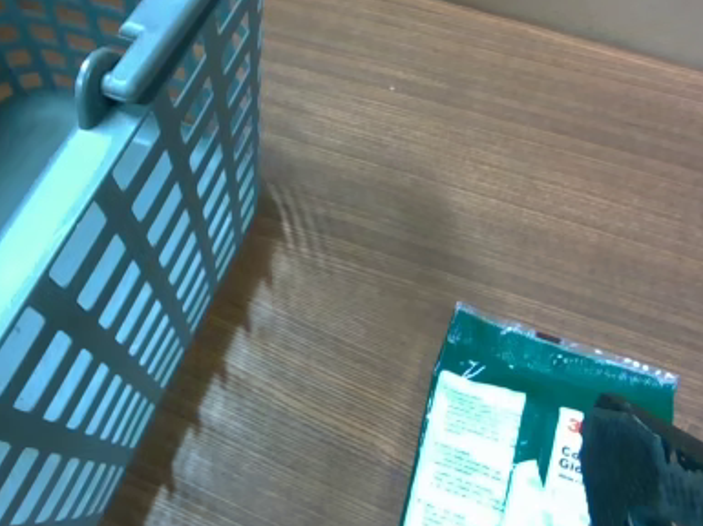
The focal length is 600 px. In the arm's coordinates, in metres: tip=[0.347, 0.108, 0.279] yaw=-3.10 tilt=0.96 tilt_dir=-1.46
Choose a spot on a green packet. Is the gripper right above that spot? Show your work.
Green packet: at (521, 378)
Spot straight below the gripper: (317, 514)
Error right in the image ≈ 0.127 m
Error up in the image ≈ 0.075 m
Image right, in the arm's axes = (cos(yaw), sin(yaw)) = (cos(-3.10), sin(-3.10)) = (-0.999, -0.042)
Image up, in the arm's axes = (-sin(yaw), cos(yaw)) = (0.042, -0.999)
Move = error right × image right + error up × image up = 0.127 × (-0.999, -0.042) + 0.075 × (0.042, -0.999) = (-0.124, -0.080) m
Goal = tip + move = (0.347, 0.108) + (-0.124, -0.080) = (0.223, 0.028) m
Length of the move = √((-0.124)² + (-0.080)²) = 0.148 m
Lined up (within 0.02 m)? 0.148 ≥ 0.02, so no
